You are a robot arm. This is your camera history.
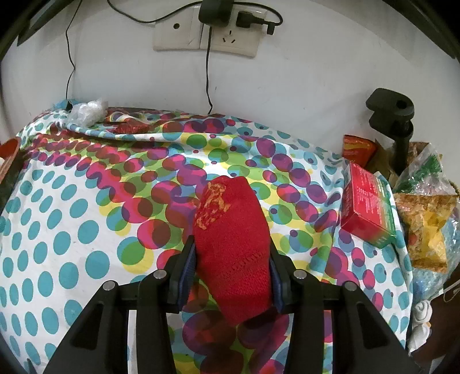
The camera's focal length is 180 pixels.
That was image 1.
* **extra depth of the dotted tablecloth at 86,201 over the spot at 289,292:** 7 cm
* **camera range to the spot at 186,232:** 14 cm
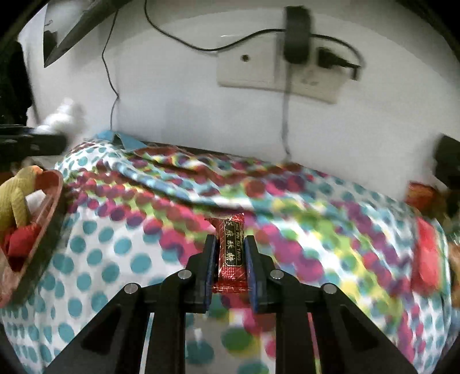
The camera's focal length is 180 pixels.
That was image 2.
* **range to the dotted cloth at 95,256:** 15 cm
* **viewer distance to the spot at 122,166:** 24 cm
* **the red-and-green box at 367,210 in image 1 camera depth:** 15 cm
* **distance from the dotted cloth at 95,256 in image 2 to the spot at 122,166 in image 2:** 14 cm
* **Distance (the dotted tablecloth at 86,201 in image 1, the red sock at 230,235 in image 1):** 15 cm
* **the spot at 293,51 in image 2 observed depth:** 13 cm
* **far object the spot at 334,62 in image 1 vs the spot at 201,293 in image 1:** the spot at 334,62 in image 1
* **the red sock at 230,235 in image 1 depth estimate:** 9 cm
